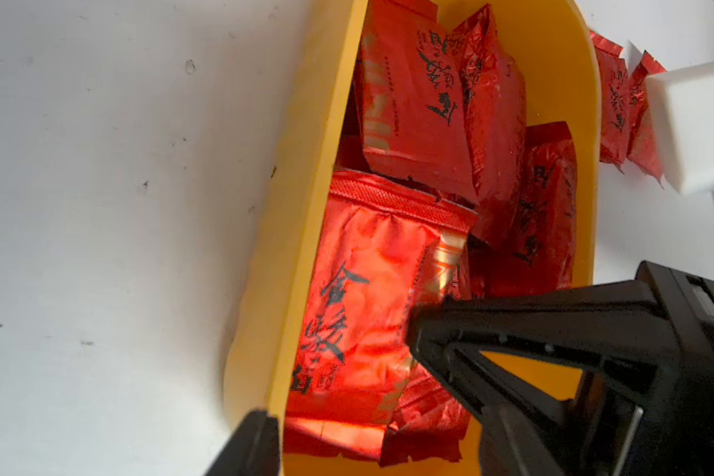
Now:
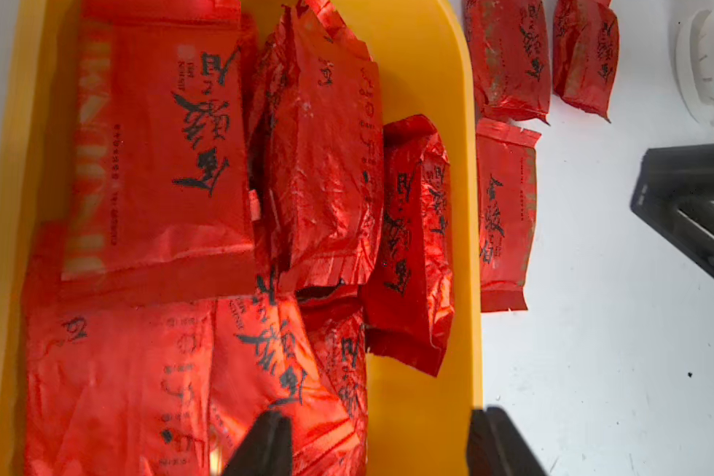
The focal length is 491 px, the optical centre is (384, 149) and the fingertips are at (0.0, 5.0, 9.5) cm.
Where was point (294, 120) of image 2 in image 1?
[489, 96]
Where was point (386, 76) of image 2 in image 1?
[529, 89]
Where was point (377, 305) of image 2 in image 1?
[502, 272]
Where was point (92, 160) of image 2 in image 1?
[376, 73]
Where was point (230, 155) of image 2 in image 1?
[456, 102]
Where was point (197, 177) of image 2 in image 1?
[439, 108]
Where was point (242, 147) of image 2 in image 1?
[460, 100]
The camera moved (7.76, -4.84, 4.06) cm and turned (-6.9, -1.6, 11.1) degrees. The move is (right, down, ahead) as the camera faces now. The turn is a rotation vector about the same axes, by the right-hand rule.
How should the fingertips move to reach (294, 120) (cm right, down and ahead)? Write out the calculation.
Match in image 1: (489, 96)
Lens distortion: small
Without the rotation = (489, 96) rotated by (6.9, 1.6, -11.1) degrees = (488, 14)
Shift in x = 488 − 294 = 194 px
Pixels from centre = 488 − 384 = 104 px
Depth = (focal length × move right − pixels from centre × move ahead) / shift = (491 × 7.76 − 104 × 4.06) / 194 = (3810.16 − 422.24) / 194 = 3387.92 / 194 = 17.5 cm
Right of the camera = (x − centre x) × depth / focal length = (294 − 384) × 17.5 / 491 = -3.2 cm
Down from the camera = (y − centre y) × depth / focal length = (120 − 149) × 17.5 / 491 = -1.0 cm
From the fingertips = (right, down, depth) − fingertips = (-3.2, -1.0, 17.5) − (0.0, 5.0, 9.5) = (-3.2, -6.0, 8.0) cm
Between the fingers? no
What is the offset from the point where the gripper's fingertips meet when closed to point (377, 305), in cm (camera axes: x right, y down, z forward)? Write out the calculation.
Match in image 1: (502, 272)
Lens distortion: small
Without the rotation = (502, 272) rotated by (6.9, 1.6, -11.1) degrees = (530, 186)
Shift in x = 530 − 377 = 153 px
Pixels from centre = 530 − 384 = 146 px
Depth = (focal length × move right − pixels from centre × move ahead) / shift = (491 × 7.76 − 146 × 4.06) / 153 = (3810.16 − 592.76) / 153 = 3217.4 / 153 = 21.0 cm
Right of the camera ≈ -0.3 cm
Down from the camera ≈ 6.3 cm
From the fingertips = (right, down, depth) − fingertips = (-0.3, 6.3, 21.0) − (0.0, 5.0, 9.5) = (-0.3, 1.3, 11.5) cm
Between the fingers? no
